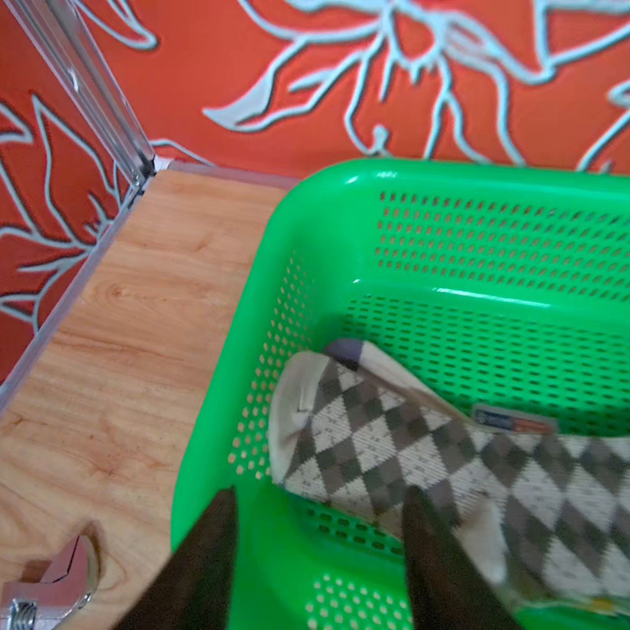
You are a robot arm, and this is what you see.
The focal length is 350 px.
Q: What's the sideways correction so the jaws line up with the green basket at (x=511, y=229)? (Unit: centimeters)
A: Roughly 13.7 cm to the right for the green basket at (x=511, y=229).
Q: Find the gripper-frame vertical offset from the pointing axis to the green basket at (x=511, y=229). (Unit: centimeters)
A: The gripper's vertical error to the green basket at (x=511, y=229), expressed in its own frame, is 2.2 cm up.
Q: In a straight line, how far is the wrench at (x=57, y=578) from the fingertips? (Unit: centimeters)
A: Something like 23.3 cm.
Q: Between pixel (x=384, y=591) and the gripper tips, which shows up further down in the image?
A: Pixel (x=384, y=591) is further down in the image.
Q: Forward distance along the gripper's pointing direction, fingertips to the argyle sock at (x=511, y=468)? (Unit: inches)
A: About 3.2 in along the axis.
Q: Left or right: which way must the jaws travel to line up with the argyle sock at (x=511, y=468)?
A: Right.
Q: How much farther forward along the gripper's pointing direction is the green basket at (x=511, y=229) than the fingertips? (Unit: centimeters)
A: 17.6 cm forward.
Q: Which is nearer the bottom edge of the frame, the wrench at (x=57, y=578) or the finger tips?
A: The wrench at (x=57, y=578) is closer to the bottom edge than the finger tips.
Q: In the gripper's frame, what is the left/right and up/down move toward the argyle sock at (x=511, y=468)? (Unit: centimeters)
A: The in-plane displacement from the gripper axis to the argyle sock at (x=511, y=468) amounts to 11.6 cm to the right and 8.4 cm down.
